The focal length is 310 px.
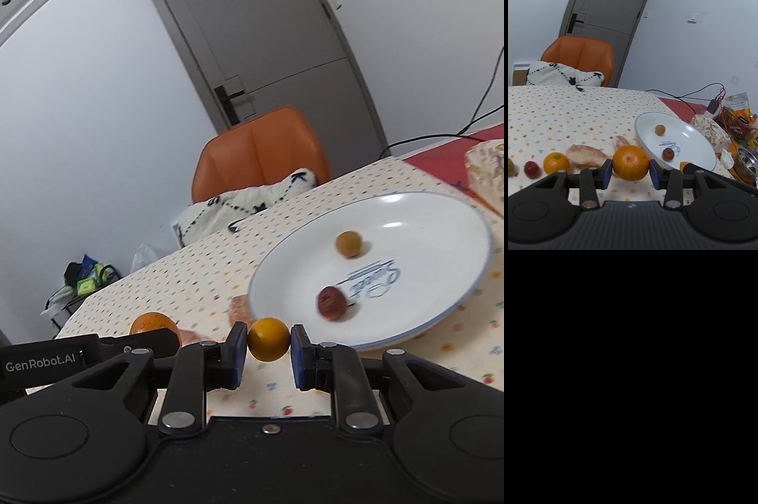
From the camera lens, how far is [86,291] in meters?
1.753

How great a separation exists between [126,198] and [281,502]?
1923mm

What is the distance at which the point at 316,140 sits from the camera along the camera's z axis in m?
0.811

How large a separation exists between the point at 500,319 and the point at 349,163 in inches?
66.40

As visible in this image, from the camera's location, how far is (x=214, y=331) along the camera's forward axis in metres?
0.306

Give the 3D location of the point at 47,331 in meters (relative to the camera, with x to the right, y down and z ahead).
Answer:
(-1.734, 0.654, 2.170)

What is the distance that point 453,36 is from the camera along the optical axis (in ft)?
2.067

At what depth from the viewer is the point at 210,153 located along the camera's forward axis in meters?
1.025

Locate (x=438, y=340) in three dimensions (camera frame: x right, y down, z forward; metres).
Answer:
(0.121, 0.058, 0.172)

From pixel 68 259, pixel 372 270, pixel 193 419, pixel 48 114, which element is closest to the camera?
pixel 193 419

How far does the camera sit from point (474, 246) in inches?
7.25

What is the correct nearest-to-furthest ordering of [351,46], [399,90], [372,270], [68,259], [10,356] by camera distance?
[10,356], [372,270], [399,90], [351,46], [68,259]

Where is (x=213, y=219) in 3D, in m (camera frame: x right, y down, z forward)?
(-0.114, -0.095, 0.926)

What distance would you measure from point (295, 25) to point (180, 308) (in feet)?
5.459

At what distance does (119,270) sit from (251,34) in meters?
1.649

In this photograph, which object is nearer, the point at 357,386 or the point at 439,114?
the point at 357,386

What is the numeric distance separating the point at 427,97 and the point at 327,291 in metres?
1.178

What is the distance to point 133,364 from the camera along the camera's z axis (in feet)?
0.267

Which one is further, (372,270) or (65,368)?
(372,270)

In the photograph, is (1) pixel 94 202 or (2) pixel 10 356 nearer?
(2) pixel 10 356

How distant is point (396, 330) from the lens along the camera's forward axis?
0.634 ft

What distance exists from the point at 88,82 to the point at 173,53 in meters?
0.549

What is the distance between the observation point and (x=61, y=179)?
169.6 centimetres
